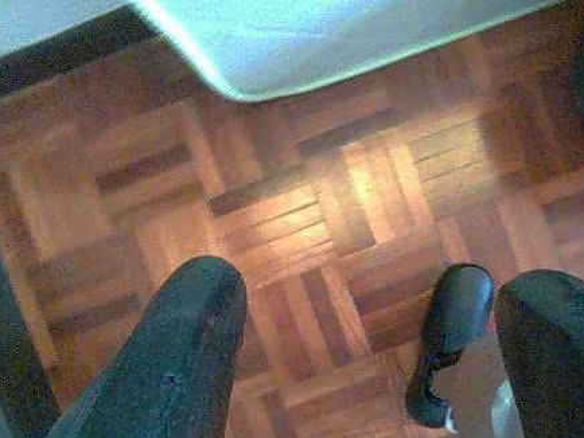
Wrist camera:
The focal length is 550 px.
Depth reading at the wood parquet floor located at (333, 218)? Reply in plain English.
26.0 inches, roughly.

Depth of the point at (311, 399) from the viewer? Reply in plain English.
The camera is 26.0 inches from the point at (311, 399).

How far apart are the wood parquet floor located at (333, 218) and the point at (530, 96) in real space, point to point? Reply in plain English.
It comes to 10.9 inches.

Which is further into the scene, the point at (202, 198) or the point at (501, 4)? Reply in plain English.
Looks like the point at (202, 198).

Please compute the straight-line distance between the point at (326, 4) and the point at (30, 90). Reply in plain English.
Around 17.4 inches.

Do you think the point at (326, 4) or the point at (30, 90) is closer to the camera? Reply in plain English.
The point at (326, 4) is nearer the lens.

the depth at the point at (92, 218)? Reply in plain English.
27.6 inches or so.

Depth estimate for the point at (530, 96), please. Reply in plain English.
The point at (530, 96) sits about 25.0 inches away.

